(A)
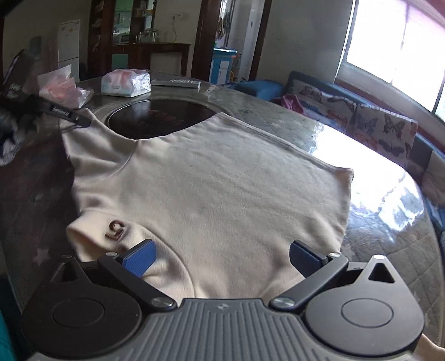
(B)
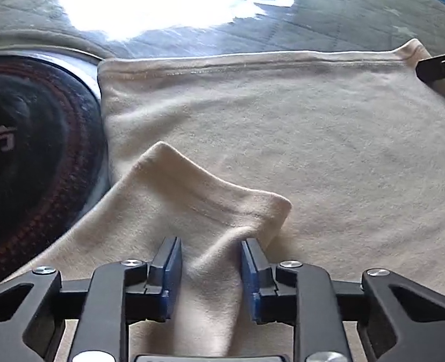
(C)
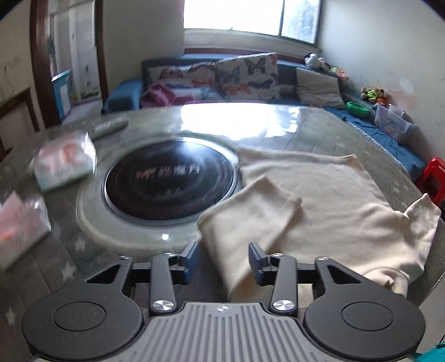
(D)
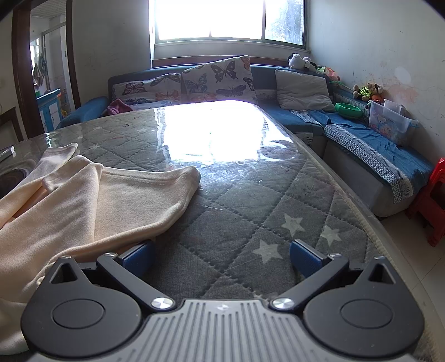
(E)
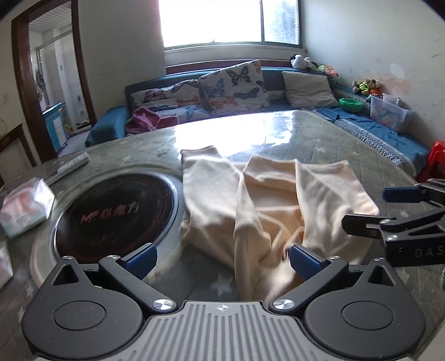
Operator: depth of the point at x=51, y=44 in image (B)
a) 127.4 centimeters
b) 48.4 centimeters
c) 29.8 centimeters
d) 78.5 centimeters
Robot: c
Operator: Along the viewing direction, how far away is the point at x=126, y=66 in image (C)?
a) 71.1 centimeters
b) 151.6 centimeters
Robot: b
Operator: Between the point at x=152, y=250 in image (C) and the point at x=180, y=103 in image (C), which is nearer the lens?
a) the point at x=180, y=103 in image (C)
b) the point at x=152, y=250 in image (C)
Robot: b
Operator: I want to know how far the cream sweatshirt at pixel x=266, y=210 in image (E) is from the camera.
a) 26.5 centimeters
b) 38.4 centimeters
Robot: a
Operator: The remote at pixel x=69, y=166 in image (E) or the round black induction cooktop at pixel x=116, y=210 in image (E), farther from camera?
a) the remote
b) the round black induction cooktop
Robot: a
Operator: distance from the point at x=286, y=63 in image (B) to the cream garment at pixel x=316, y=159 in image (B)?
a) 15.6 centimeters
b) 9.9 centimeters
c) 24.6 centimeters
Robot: b
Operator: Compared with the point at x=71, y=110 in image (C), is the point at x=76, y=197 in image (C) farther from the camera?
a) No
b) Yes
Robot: a
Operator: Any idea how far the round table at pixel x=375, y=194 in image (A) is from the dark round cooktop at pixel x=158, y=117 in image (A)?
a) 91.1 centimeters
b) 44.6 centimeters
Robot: b
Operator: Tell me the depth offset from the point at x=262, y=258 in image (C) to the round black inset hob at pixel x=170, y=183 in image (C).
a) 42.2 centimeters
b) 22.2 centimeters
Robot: b
